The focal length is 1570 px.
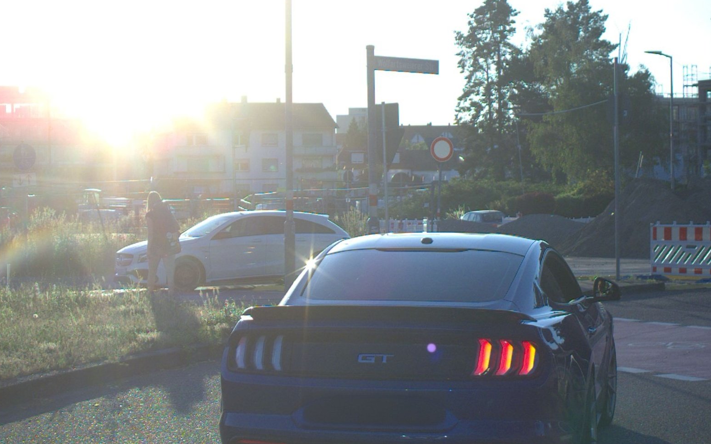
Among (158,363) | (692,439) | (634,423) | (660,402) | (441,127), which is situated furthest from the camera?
(441,127)

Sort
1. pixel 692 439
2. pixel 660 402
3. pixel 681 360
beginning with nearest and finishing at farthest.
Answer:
pixel 692 439, pixel 660 402, pixel 681 360

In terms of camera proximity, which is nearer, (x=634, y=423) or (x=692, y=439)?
(x=692, y=439)

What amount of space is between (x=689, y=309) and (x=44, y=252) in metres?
14.9

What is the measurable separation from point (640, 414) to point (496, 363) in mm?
5573

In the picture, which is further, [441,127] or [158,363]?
[441,127]

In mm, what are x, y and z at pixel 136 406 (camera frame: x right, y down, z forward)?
(-1755, 1471, 12499)

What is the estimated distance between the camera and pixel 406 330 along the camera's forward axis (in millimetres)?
7500

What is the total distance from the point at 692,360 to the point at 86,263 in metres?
19.6

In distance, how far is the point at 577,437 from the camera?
7345 millimetres

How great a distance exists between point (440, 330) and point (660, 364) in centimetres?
897

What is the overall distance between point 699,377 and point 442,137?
897 inches

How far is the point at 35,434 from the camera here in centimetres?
1101

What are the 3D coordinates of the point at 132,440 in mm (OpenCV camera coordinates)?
(-1542, 1496, 10783)

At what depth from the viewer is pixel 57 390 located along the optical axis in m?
12.3

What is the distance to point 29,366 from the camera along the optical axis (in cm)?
1350

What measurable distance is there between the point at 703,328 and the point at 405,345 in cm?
1405

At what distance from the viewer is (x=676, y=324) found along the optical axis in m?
21.0

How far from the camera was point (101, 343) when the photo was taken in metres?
15.9

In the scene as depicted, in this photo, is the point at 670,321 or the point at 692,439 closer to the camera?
the point at 692,439

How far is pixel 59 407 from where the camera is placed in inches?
482

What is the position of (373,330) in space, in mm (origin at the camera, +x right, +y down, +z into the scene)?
(82, 511, 7449)

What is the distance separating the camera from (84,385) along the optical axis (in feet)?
41.8
